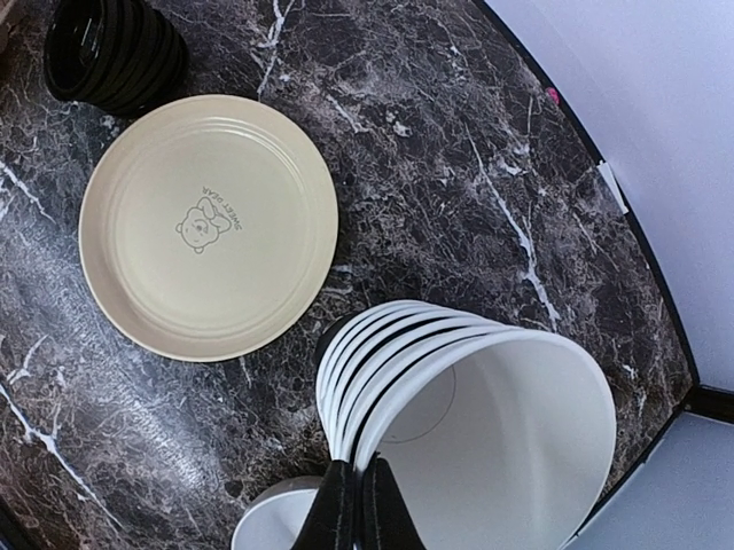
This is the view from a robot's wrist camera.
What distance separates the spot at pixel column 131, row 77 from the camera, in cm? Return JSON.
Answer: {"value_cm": 22.0}
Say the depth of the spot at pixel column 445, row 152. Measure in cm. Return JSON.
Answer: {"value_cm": 32.1}
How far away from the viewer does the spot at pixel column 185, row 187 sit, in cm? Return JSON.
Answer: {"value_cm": 28.1}
